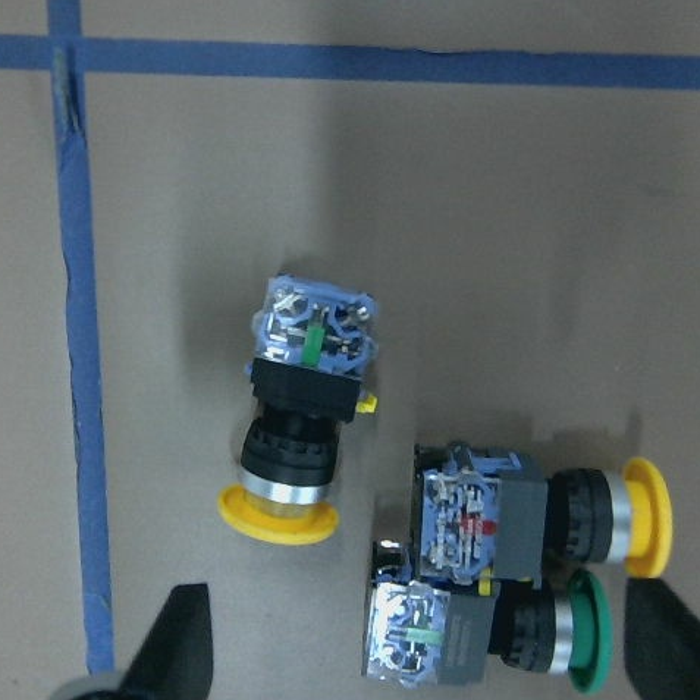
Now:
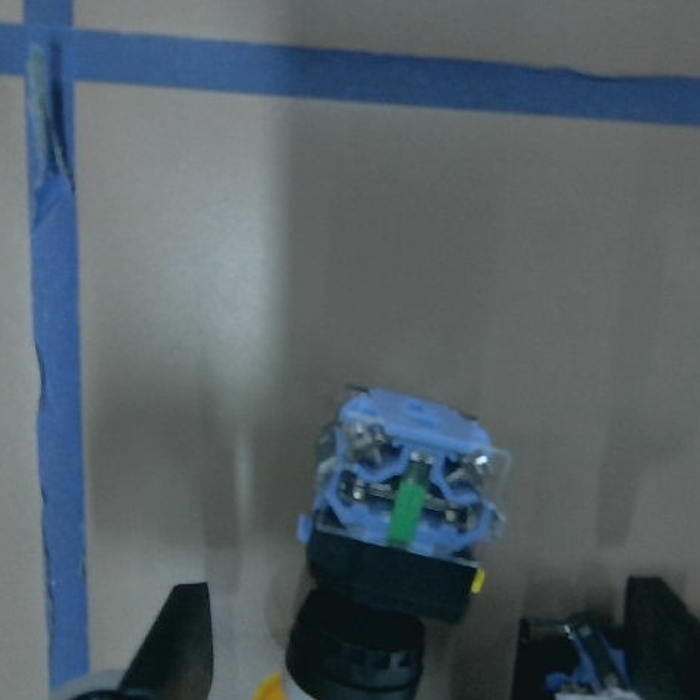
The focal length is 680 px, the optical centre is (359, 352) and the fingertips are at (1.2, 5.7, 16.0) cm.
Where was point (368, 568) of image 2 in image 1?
[289, 382]
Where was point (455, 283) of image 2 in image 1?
[351, 201]
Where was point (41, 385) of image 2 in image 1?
[68, 280]
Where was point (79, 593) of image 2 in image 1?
[98, 431]
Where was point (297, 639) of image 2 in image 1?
[247, 443]
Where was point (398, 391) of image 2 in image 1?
[315, 279]
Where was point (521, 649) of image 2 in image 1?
[415, 464]
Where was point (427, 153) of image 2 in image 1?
[325, 111]
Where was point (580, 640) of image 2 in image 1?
[453, 453]
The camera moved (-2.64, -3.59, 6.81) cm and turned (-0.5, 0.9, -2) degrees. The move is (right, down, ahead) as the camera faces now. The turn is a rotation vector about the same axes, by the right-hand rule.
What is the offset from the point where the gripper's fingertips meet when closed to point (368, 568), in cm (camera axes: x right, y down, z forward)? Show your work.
Match in image 1: (289, 382)
Lens distortion: small
Corrected for the turn = (289, 382) rotated by (0.5, -0.9, 2) degrees = (277, 373)
Disparity in y = 373 - 568 = -195 px
Pixels from centre = 373 - 352 = 21 px
Depth = (focal length × move down - pixels from centre × move ahead) / disparity = (680 × (-3.59) - 21 × 6.81) / (-195) = (-2441.2 - 143.01) / (-195) = -2584.21 / (-195) = 13.3 cm
Right of the camera = (x - centre x) × depth / focal length = (368 - 359) × 13.3 / 680 = 0.2 cm
Down from the camera = (y - centre y) × depth / focal length = (568 - 352) × 13.3 / 680 = 4.2 cm
From the fingertips = (right, down, depth) - fingertips = (0.2, 4.2, 13.3) - (1.2, 5.7, 16.0) = (-1.0, -1.5, -2.7) cm
Between the fingers? no
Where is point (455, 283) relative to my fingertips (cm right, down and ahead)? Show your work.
Match in image 1: (351, 201)
Lens distortion: small
Corrected for the turn = (351, 201) rotated by (0.5, -0.9, 2) degrees = (346, 194)
Disparity in x = 346 - 455 = -109 px
Pixels from centre = 346 - 359 = -13 px
Depth = (focal length × move right - pixels from centre × move ahead) / disparity = (680 × (-2.64) - (-13) × 6.81) / (-109) = (-1795.2 - (-88.53)) / (-109) = -1706.67 / (-109) = 15.7 cm
Right of the camera = (x - centre x) × depth / focal length = (455 - 359) × 15.7 / 680 = 2.2 cm
Down from the camera = (y - centre y) × depth / focal length = (283 - 352) × 15.7 / 680 = -1.6 cm
From the fingertips = (right, down, depth) - fingertips = (2.2, -1.6, 15.7) - (1.2, 5.7, 16.0) = (1.0, -7.3, -0.3) cm
Between the fingers? no
